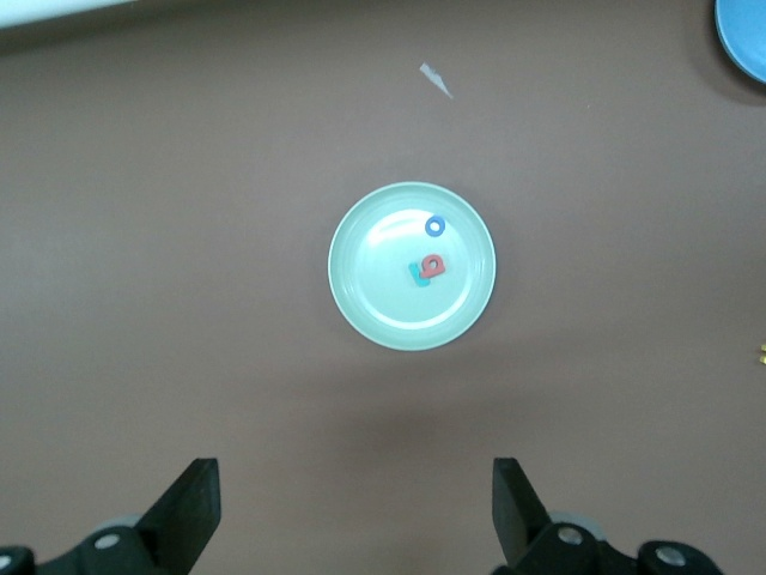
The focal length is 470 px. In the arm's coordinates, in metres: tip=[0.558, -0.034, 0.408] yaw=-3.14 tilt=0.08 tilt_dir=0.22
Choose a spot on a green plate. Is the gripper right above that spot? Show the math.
Green plate: pixel (411, 262)
Where the gripper would land: (403, 308)
Gap right in the picture ≈ 0.010 m
Gap up in the picture ≈ 0.055 m
Picture right, in the arm's axes = (cos(yaw), sin(yaw)) = (cos(-3.14), sin(-3.14)) = (-1.000, -0.002)
Picture up, in the arm's axes = (-sin(yaw), cos(yaw)) = (0.002, -1.000)
Move = gap right × picture right + gap up × picture up = 0.010 × (-1.000, -0.002) + 0.055 × (0.002, -1.000) = (-0.010, -0.055) m
Target = tip + move = (0.558, -0.034) + (-0.010, -0.055) = (0.548, -0.089) m
Length of the move = √((-0.010)² + (-0.055)²) = 0.056 m
Lined up (within 0.02 m)? 0.056 ≥ 0.02, so no
